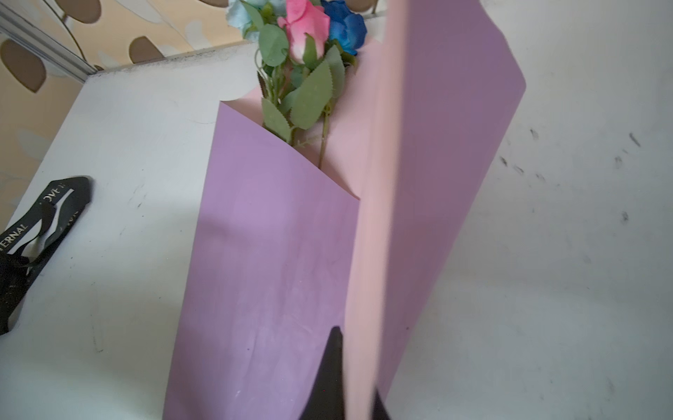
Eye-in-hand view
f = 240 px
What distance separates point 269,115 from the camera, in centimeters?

25.9 cm

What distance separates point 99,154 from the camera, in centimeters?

41.3 cm

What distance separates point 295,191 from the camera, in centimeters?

27.2 cm

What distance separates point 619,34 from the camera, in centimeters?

23.1 cm

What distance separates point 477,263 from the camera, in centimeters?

20.0 cm

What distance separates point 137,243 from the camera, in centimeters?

31.8 cm

